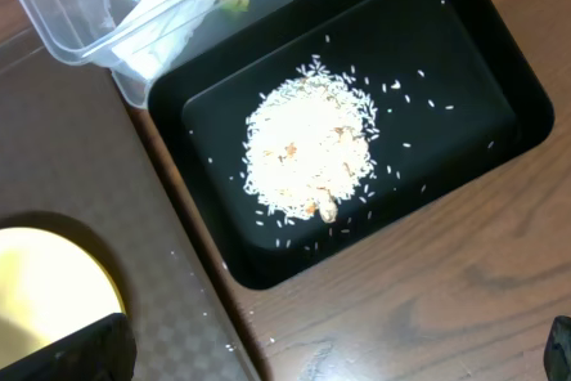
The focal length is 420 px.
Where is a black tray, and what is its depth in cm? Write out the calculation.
Pixel: (408, 22)
Edge pixels: (191, 192), (503, 25)
Span in the image = √((503 − 191)² + (192 − 25)²) = 354 px
Real span ≈ 27.8 cm
Distance = focal length × real span ÷ span in the image = 420 × 27.8 ÷ 354 = 33.0 cm
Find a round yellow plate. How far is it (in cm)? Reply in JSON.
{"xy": [19, 290], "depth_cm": 36.3}
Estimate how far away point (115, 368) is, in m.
0.088
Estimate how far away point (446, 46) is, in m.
0.348
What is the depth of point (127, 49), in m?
0.311
